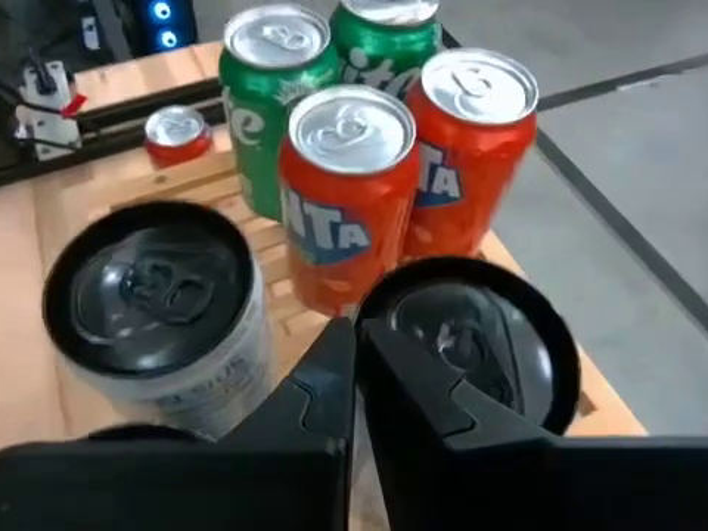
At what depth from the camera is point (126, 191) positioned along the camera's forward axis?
0.34 m

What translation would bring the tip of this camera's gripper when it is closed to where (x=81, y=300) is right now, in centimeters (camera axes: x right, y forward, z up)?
(-7.2, 0.8, 0.9)

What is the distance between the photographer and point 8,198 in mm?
534

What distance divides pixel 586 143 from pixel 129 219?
206.8 cm

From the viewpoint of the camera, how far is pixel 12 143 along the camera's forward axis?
51.8 cm

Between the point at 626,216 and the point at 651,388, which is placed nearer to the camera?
the point at 651,388

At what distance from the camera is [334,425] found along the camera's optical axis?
61 millimetres

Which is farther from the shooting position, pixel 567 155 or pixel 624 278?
pixel 567 155

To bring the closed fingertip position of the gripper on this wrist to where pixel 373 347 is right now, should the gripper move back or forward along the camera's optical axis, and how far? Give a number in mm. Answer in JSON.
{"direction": "back", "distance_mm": 20}

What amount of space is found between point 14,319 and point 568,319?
1422 mm

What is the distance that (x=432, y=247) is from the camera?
10.95 inches

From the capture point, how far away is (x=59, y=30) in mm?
1898

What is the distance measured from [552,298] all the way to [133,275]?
60.98 inches

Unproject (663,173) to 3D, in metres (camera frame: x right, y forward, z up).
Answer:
(1.138, 1.838, 0.341)

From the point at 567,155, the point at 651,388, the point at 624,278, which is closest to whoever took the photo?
the point at 651,388

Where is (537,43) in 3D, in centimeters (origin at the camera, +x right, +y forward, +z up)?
(84.7, 226.1, 102.9)

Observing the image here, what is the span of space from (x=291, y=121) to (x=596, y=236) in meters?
1.68

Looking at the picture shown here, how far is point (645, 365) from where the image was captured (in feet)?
4.64

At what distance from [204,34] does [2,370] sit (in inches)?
85.02

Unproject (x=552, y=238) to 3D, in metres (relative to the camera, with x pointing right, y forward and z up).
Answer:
(0.658, 1.645, 0.092)

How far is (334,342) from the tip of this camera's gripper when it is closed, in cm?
2.1

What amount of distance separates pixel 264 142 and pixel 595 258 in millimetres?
1586

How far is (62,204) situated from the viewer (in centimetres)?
53.3

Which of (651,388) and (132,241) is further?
(651,388)

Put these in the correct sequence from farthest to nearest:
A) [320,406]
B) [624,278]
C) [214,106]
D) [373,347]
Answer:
[624,278] → [214,106] → [373,347] → [320,406]

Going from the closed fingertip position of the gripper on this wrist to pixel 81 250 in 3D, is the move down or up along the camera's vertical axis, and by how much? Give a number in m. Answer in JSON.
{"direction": "up", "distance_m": 0.022}

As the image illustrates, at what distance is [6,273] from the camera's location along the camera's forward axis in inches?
18.86
